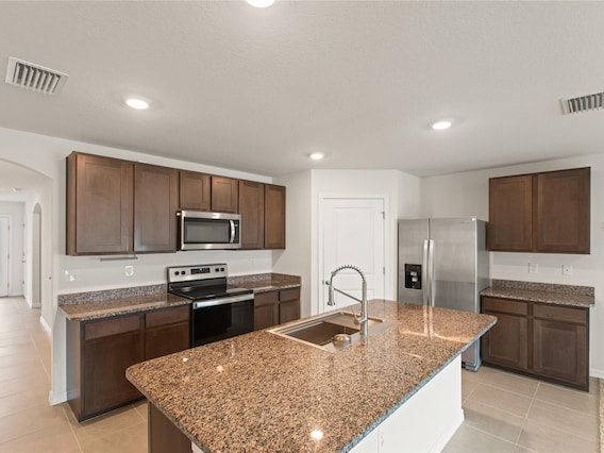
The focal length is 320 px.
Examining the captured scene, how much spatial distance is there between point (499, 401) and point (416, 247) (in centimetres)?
174

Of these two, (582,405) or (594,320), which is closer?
(582,405)

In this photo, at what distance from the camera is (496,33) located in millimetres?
1401

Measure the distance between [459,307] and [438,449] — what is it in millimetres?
1750

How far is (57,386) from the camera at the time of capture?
9.47 feet

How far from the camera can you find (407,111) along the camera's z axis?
227cm

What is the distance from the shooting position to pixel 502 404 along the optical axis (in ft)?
9.53

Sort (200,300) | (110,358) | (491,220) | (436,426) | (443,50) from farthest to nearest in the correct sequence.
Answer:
(491,220)
(200,300)
(110,358)
(436,426)
(443,50)

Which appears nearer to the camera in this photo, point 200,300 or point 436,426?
point 436,426

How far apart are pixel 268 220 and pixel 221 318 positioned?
4.83 feet

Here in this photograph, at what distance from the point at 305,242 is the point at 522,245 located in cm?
249

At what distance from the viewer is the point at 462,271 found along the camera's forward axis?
366 centimetres

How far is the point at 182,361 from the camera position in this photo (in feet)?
5.19

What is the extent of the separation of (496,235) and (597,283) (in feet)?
3.47

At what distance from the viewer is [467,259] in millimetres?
3622

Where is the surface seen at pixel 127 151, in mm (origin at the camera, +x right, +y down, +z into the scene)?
(-1801, -771, 3296)

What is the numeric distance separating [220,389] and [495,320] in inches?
78.3

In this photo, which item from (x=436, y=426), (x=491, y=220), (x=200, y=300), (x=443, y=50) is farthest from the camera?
(x=491, y=220)

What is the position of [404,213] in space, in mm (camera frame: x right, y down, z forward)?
(1390, -180, 4382)

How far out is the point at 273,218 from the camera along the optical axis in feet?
14.4

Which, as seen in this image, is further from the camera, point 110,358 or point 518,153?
point 518,153

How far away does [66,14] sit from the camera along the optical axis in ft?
4.20

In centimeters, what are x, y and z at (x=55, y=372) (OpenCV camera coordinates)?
(-221, 131, 287)
